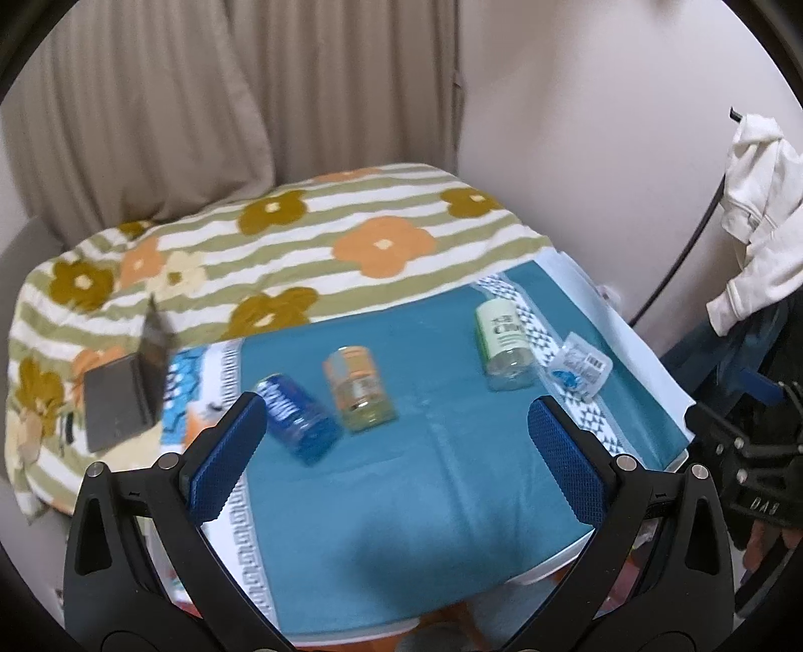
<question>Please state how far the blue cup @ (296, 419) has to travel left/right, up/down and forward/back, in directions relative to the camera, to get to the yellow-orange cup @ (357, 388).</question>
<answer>Right by 6 centimetres; up by 3 centimetres; forward by 3 centimetres</answer>
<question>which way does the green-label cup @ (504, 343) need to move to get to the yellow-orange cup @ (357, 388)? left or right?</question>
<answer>Left</answer>
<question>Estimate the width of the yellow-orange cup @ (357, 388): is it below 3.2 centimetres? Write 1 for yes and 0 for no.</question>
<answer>0</answer>
